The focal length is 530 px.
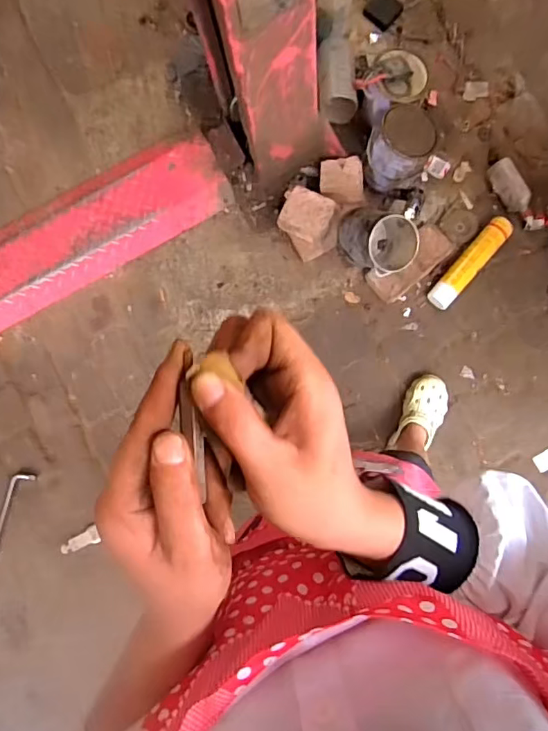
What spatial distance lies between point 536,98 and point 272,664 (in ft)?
5.522

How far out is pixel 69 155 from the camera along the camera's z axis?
1.659 meters

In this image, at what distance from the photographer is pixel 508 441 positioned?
1423 mm

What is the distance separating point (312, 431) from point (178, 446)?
0.063m

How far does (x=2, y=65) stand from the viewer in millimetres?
1722

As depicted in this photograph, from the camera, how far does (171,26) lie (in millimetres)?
1661

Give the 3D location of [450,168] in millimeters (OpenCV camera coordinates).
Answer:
(494, -529, 1496)

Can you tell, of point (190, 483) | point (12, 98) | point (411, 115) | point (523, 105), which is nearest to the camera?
point (190, 483)

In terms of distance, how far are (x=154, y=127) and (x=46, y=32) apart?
456 millimetres

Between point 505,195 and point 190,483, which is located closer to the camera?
point 190,483

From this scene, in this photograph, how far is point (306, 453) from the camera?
245 millimetres

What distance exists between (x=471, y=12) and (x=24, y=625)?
216.1 cm

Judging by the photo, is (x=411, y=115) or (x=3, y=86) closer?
(x=411, y=115)

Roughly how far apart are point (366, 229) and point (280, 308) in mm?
339

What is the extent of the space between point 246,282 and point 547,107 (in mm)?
948

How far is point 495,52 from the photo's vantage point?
155.7 cm

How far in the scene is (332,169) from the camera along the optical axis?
1.441 metres

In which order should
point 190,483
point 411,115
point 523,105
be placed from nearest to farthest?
point 190,483, point 411,115, point 523,105

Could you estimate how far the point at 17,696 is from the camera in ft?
4.791

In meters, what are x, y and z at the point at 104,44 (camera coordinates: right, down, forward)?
(-0.488, -0.924, 1.683)

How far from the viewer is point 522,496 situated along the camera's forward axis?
1.111 feet

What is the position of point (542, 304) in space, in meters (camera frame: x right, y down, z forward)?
(0.749, -0.158, 1.450)

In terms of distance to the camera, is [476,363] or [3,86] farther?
[3,86]
